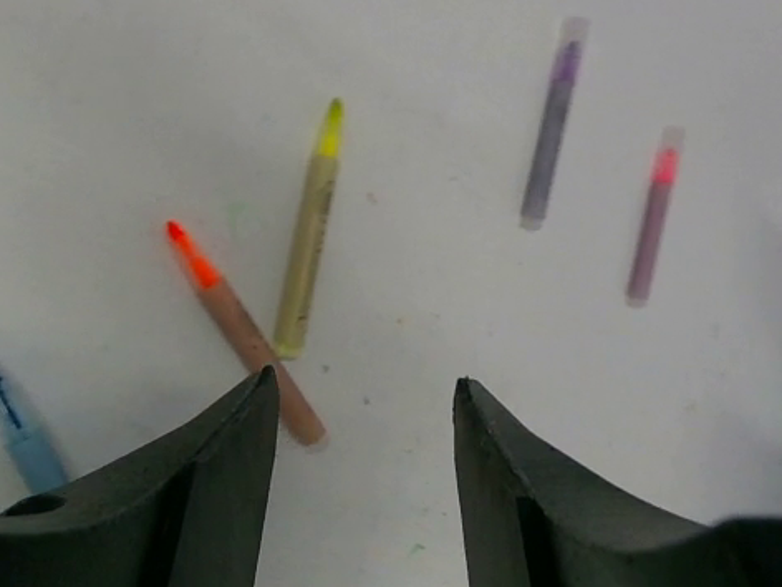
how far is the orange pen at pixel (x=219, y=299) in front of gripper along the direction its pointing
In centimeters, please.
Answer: Still 7 cm.
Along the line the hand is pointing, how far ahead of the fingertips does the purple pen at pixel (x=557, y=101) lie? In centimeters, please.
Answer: The purple pen at pixel (x=557, y=101): 23 cm.
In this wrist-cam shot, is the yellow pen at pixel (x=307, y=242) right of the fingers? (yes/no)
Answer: no
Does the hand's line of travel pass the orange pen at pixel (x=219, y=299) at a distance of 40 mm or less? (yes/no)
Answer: no
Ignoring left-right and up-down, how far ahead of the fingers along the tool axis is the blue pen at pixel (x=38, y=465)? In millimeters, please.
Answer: Roughly 9 mm.
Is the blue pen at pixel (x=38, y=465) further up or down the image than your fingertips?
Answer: In the image, the blue pen at pixel (x=38, y=465) appears further down.
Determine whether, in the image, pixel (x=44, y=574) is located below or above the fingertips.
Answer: In the image, pixel (x=44, y=574) is below the fingertips.
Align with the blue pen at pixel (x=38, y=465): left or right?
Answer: My answer: left.
